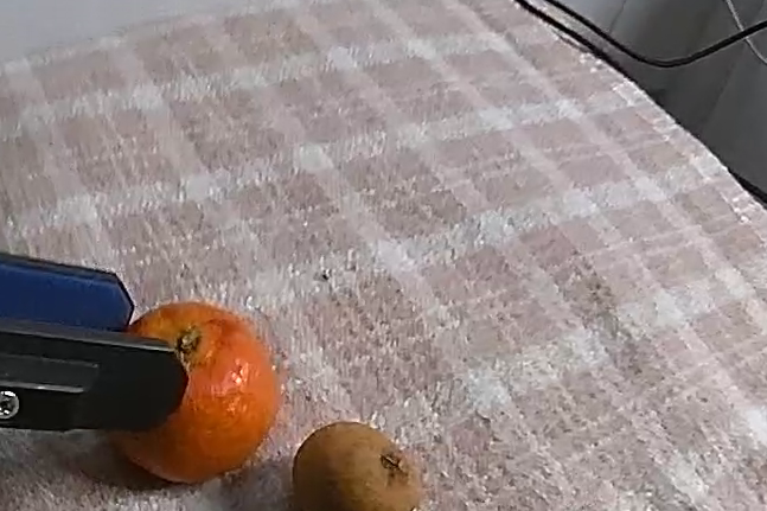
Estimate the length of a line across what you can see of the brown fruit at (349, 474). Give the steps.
True span ≈ 2.7 cm
Endpoints: (293, 474), (419, 474)
Apparent span = 419 - 293 = 126 px
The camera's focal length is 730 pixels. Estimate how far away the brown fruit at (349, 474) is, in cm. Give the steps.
Depth = focal length * true span / apparent span = 730 * 2.7 / 126 = 15.6 cm
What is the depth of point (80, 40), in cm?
25.8
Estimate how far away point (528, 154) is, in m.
0.253
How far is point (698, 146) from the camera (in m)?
0.282
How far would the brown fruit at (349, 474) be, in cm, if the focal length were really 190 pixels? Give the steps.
Depth = focal length * true span / apparent span = 190 * 2.7 / 126 = 4.1 cm
